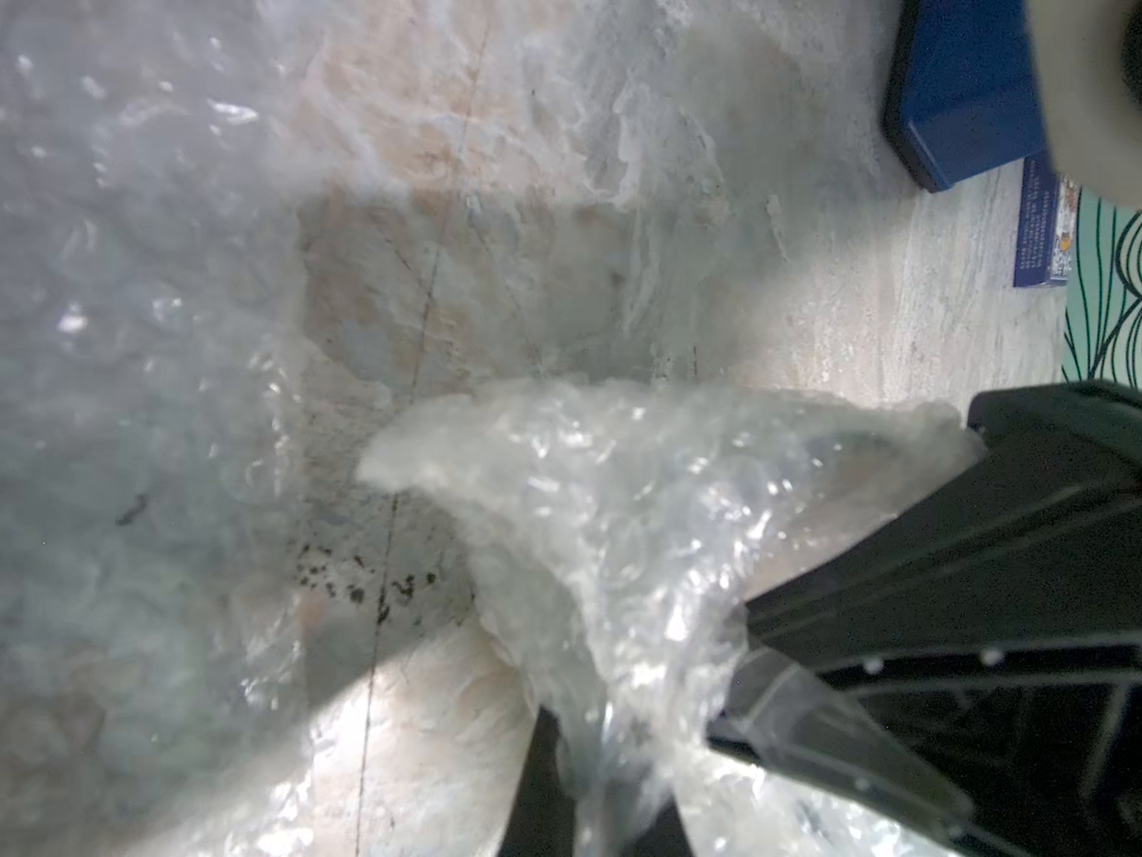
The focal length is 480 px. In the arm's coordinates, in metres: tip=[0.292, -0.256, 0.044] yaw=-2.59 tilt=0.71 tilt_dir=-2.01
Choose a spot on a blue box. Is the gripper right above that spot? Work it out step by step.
Blue box: at (963, 98)
Going straight down, the gripper lands at: (509, 633)
Error right in the image: about 0.191 m
Error up in the image: about 0.165 m
Image right, in the arm's axes = (cos(yaw), sin(yaw)) = (cos(-2.59), sin(-2.59)) = (-0.852, -0.524)
Image up, in the arm's axes = (-sin(yaw), cos(yaw)) = (0.524, -0.852)
Move = error right * image right + error up * image up = 0.191 * (-0.852, -0.524) + 0.165 * (0.524, -0.852) = (-0.076, -0.241) m
Target = tip + move = (0.292, -0.256) + (-0.076, -0.241) = (0.216, -0.497) m
Length of the move = sqrt((-0.076)^2 + (-0.241)^2) = 0.253 m
Lined up (within 0.02 m)? 0.253 >= 0.02, so no
